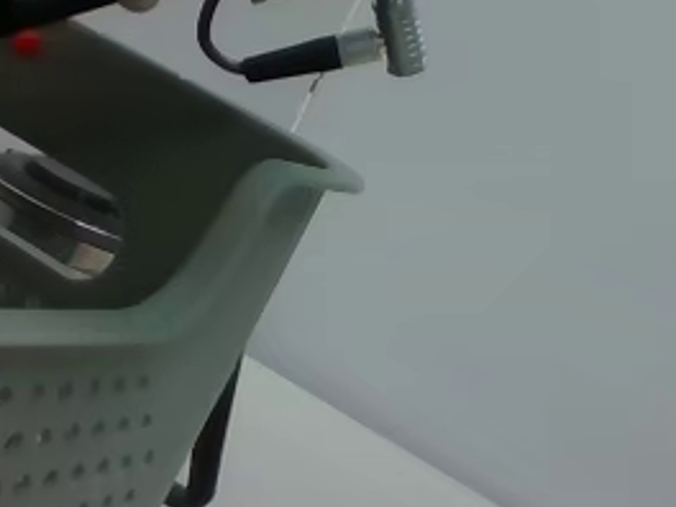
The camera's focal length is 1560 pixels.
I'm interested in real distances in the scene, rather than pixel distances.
Input: Any idea how far point (x=183, y=398) is from point (x=498, y=370)? Tell me briefly.
Output: Roughly 24.0 in in a straight line.
Input: point (x=656, y=65) vs point (x=183, y=398), which is further away
Tell me briefly.
Output: Point (x=656, y=65), I'd say.
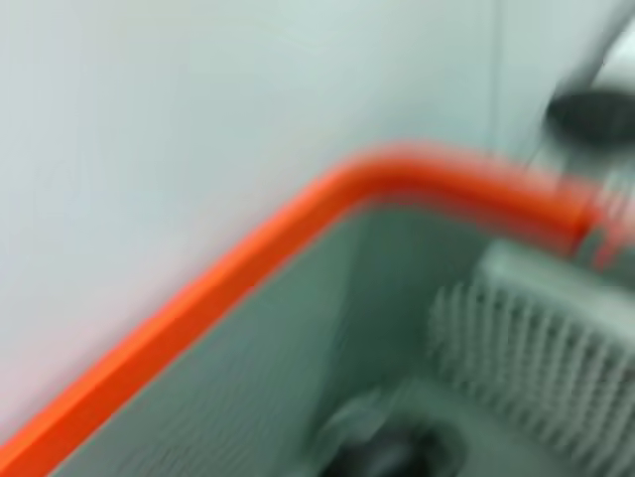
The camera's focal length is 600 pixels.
Input: Any idea how far point (x=169, y=240) is from point (x=255, y=247)? Tell me briefly.
Output: Roughly 1.6 in in a straight line.
